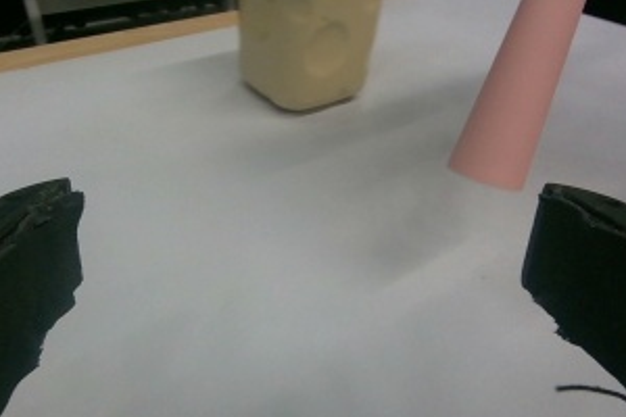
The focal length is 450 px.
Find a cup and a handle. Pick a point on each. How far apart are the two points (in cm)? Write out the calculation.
Cup: at (311, 15), depth ≈ 28.5 cm
Handle: at (526, 65), depth ≈ 16.8 cm
Gap across the image ≈ 9.1 cm
Depth gap = 28.5 − 16.8 = 11.7 cm
Distance = √(gap across the image² + depth gap²) = √(9.1² + 11.7²) = 14.8 cm
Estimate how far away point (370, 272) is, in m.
0.220
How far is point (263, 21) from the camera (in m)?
0.308
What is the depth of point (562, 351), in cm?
19.0
